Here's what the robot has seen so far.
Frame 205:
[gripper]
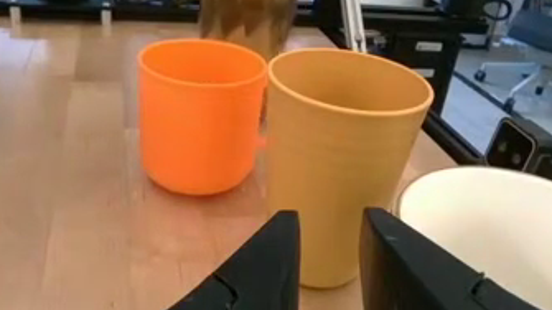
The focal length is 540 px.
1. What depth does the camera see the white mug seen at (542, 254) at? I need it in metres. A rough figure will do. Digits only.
0.17
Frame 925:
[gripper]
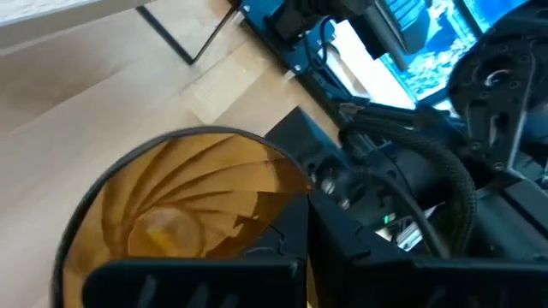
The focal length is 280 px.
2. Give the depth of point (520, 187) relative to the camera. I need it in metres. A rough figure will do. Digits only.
0.16
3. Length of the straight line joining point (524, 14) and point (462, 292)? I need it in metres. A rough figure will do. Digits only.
0.21
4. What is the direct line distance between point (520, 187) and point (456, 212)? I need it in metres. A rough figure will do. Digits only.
0.04
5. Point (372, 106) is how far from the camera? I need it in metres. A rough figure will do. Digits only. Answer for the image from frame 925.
0.41
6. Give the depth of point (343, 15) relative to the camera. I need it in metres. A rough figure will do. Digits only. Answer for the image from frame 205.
0.71
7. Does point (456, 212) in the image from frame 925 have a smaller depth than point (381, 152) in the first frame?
Yep
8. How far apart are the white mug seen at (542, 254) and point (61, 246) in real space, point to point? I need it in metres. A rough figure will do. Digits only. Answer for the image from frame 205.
0.26
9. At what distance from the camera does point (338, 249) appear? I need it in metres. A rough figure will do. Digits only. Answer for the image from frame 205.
0.29
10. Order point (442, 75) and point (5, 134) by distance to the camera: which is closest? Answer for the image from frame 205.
point (5, 134)
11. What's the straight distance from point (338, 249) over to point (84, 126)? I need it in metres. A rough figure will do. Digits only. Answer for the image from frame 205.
0.26
